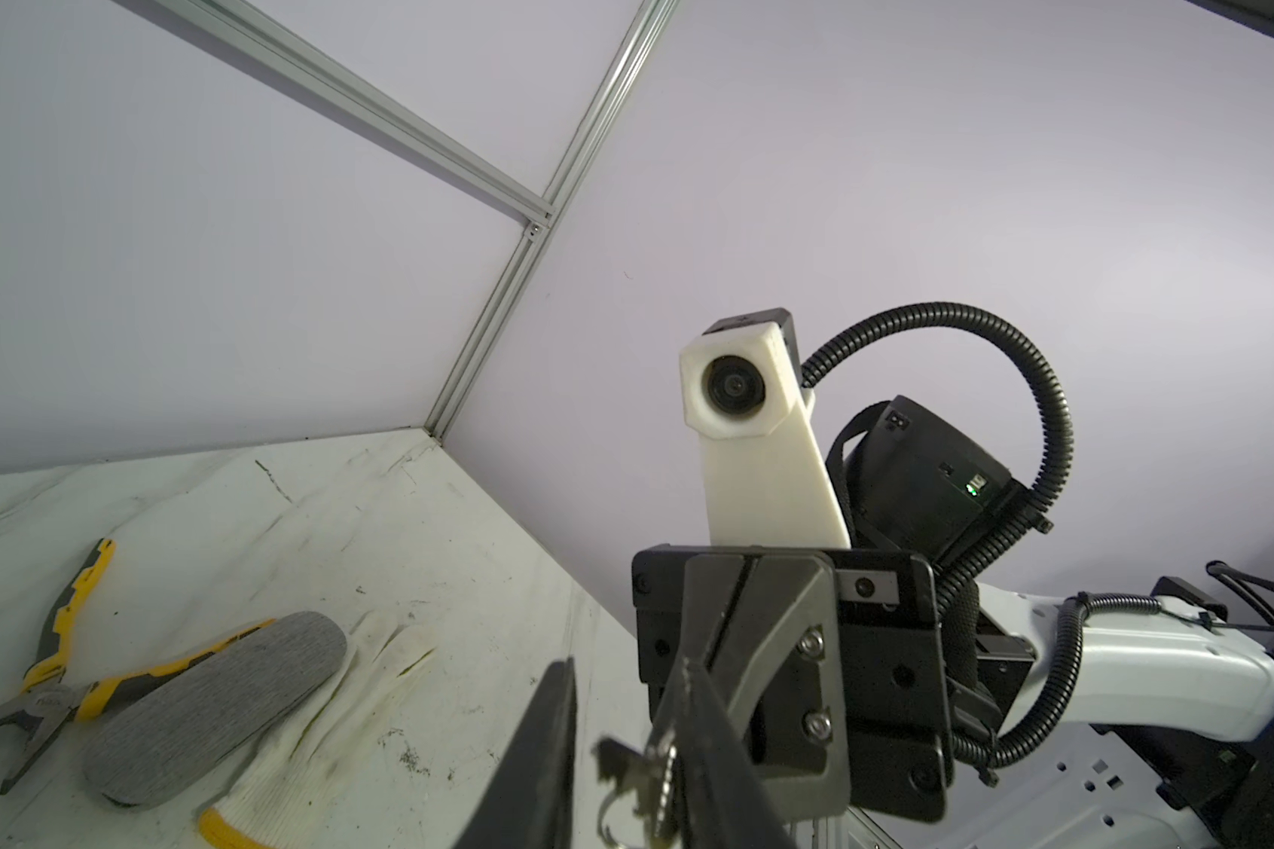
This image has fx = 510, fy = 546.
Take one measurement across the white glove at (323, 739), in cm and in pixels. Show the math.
Actual size ≈ 6.3 cm
Edges: (291, 713), (358, 767)
Apparent size = sqrt((358 - 291)^2 + (767 - 713)^2) = 86 px
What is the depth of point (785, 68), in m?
0.671
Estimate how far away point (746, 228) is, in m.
0.700
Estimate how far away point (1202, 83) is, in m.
0.531
